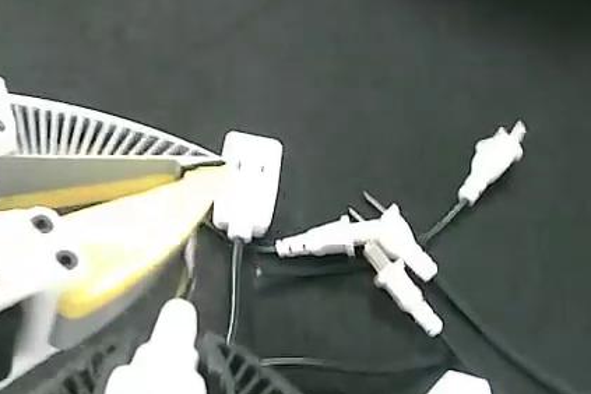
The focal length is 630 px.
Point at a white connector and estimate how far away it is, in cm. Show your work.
Location: (498, 151)
Opposite edges: (476, 146), (503, 174)
Size in pixels = sqrt((503 - 476)**2 + (174 - 146)**2) = 39 px
Real size ~ 2.2 cm
Distance = focal length * real size / size in pixels = 630 * 2.2 / 39 = 35.5 cm
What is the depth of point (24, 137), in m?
0.17
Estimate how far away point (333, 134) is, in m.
0.35
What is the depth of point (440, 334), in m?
0.32
